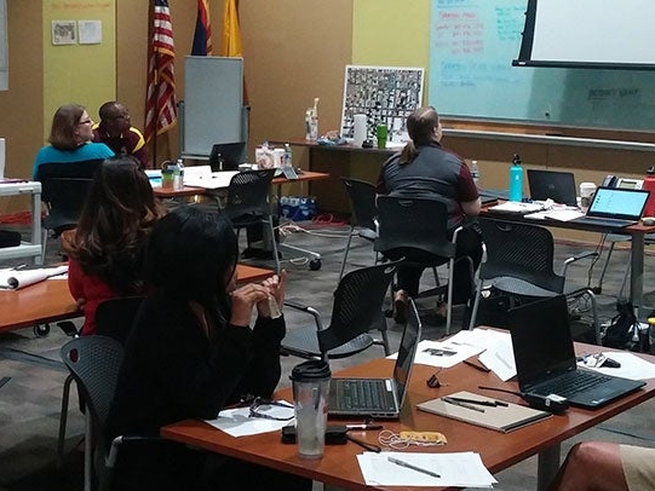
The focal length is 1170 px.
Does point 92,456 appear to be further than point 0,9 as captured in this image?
No

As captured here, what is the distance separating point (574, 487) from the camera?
3.10m

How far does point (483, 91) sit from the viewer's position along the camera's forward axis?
9786mm

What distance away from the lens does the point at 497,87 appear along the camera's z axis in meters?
9.72

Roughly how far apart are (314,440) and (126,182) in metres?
1.71

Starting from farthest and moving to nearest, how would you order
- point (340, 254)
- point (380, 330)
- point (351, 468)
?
1. point (340, 254)
2. point (380, 330)
3. point (351, 468)

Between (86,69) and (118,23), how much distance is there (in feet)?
1.93

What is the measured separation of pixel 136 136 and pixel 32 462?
381 cm

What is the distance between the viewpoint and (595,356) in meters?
3.63

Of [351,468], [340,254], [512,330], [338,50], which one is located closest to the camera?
[351,468]

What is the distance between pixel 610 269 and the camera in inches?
339

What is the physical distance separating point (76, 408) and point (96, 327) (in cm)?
146

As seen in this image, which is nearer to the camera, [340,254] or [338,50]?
[340,254]

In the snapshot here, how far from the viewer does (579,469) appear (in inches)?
122

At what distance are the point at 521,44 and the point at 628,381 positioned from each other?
6360mm

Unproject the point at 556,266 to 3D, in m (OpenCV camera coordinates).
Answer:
(1.64, 0.15, 8.45)

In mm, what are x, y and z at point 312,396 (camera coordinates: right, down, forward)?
(-33, 340, 2666)

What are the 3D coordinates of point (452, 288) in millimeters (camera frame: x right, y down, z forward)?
(697, 239, 6591)

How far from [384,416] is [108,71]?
8.44m

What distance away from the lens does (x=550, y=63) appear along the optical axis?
9.12 metres

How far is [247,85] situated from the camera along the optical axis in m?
11.5

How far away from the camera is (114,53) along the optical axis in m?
10.9
